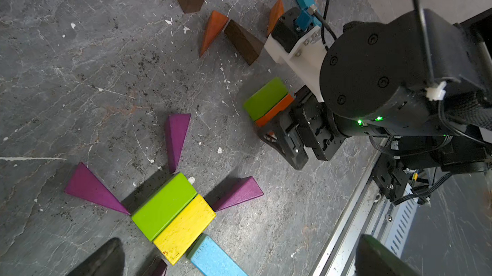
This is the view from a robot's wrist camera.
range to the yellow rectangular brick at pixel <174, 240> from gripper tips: 15.5 centimeters.
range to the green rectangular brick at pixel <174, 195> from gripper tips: 15.6 centimeters.
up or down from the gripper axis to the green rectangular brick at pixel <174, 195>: Down.
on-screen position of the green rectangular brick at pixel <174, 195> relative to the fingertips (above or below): Above.
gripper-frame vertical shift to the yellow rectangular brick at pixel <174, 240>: Down by 11.0 centimeters.
